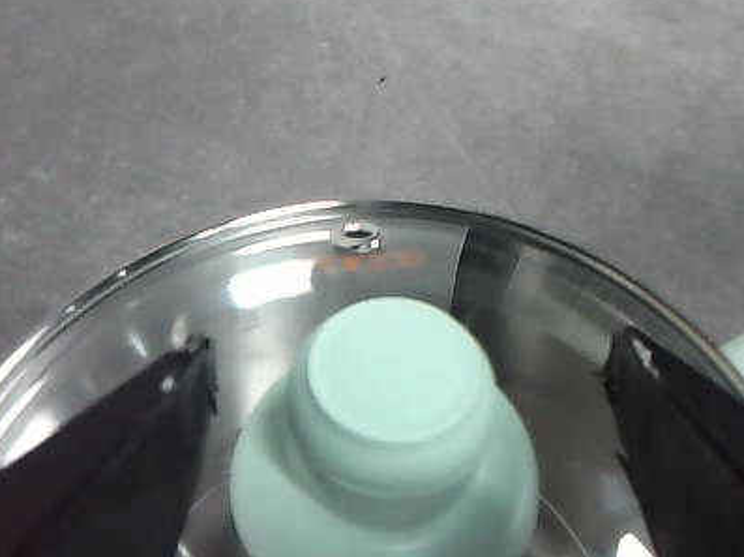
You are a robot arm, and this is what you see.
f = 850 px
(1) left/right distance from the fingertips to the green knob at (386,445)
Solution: left: 0.5 cm
